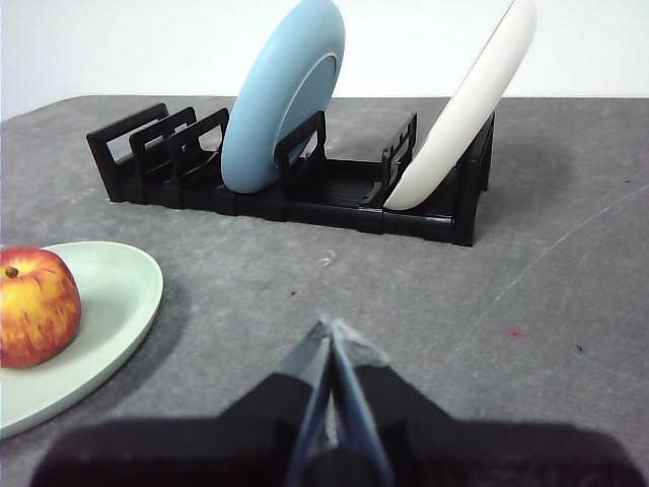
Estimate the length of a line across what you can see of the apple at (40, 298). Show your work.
True size ≈ 7.3 cm
Endpoints: (40, 249), (40, 361)
Apparent size = 361 − 249 = 112 px
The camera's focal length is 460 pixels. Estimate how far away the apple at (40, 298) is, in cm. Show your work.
Depth = focal length × true size ÷ apparent size = 460 × 7.3 ÷ 112 = 30.0 cm
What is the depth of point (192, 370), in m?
0.294
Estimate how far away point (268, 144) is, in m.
0.387
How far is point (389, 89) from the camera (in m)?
0.761
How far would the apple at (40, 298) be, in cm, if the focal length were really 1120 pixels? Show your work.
Depth = focal length × true size ÷ apparent size = 1120 × 7.3 ÷ 112 = 73.0 cm
